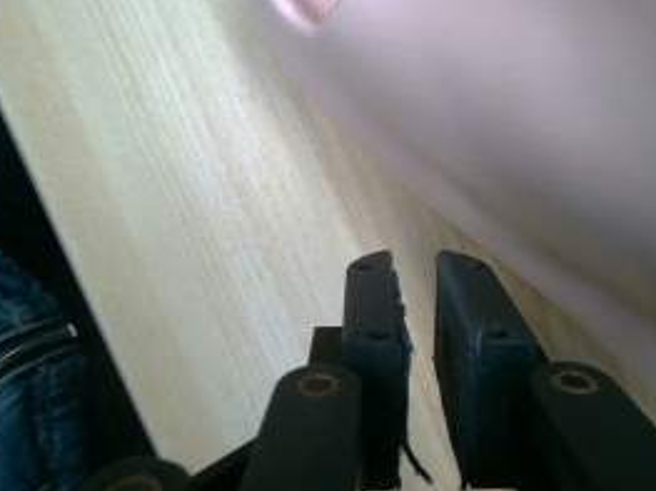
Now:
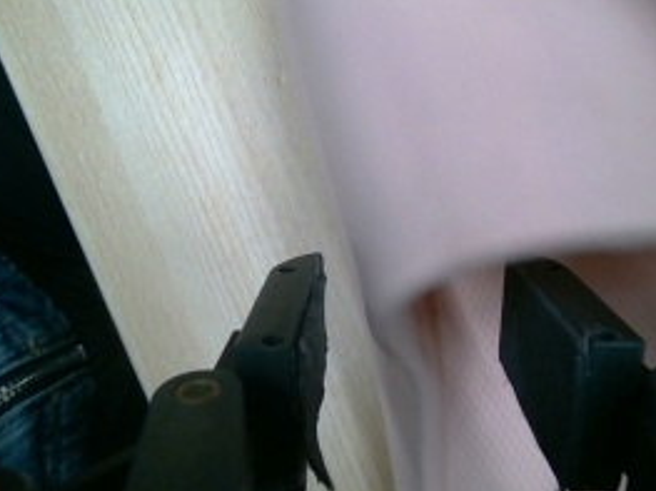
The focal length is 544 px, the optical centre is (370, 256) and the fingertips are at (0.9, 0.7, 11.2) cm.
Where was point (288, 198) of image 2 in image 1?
[264, 210]
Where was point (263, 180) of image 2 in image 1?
[240, 195]
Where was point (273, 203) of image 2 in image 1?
[250, 216]
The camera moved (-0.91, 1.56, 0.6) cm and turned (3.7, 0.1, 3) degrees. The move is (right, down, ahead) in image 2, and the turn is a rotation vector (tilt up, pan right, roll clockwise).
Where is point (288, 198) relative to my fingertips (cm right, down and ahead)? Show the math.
Same point in image 1: (264, 210)
Lens distortion: small
With the camera's turn undone = (264, 210) rotated by (-3.7, -0.1, -3) degrees = (262, 251)
Shift in y = 251 − 198 = 53 px
Pixels from centre = 251 − 256 = -5 px
Depth = (focal length × move down − pixels from centre × move ahead) / shift = (544 × 1.56 − (-5) × 0.6) / 53 = (848.64 − (-3)) / 53 = 851.64 / 53 = 16.1 cm
Right of the camera = (x − centre x) × depth / focal length = (288 − 370) × 16.1 / 544 = -2.4 cm
Down from the camera = (y − centre y) × depth / focal length = (198 − 256) × 16.1 / 544 = -1.7 cm
From the fingertips = (right, down, depth) − fingertips = (-2.4, -1.7, 16.1) − (0.9, 0.7, 11.2) = (-3.3, -2.4, 4.9) cm
Would the fingertips close on that exact spot? no
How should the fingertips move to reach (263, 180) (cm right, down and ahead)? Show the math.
Same point in image 1: (240, 195)
Lens distortion: small
With the camera's turn undone = (240, 195) rotated by (-3.7, -0.1, -3) degrees = (238, 237)
Shift in y = 237 − 180 = 57 px
Pixels from centre = 237 − 256 = -19 px
Depth = (focal length × move down − pixels from centre × move ahead) / shift = (544 × 1.56 − (-19) × 0.6) / 57 = (848.64 − (-11.4)) / 57 = 860.04 / 57 = 15.1 cm
Right of the camera = (x − centre x) × depth / focal length = (263 − 370) × 15.1 / 544 = -3.0 cm
Down from the camera = (y − centre y) × depth / focal length = (180 − 256) × 15.1 / 544 = -2.1 cm
From the fingertips = (right, down, depth) − fingertips = (-3.0, -2.1, 15.1) − (0.9, 0.7, 11.2) = (-3.9, -2.8, 3.9) cm
Would the fingertips close on that exact spot? no
